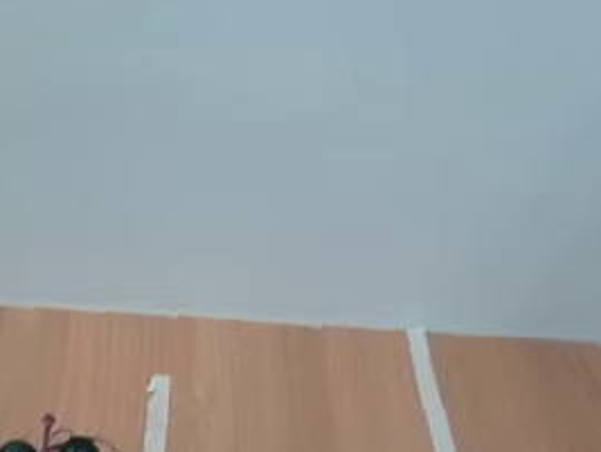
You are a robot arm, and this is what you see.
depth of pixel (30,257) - 0.533 m
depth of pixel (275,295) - 0.563 m
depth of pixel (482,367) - 0.563 m
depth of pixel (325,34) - 0.468 m
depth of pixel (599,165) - 0.526 m
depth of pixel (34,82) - 0.469 m
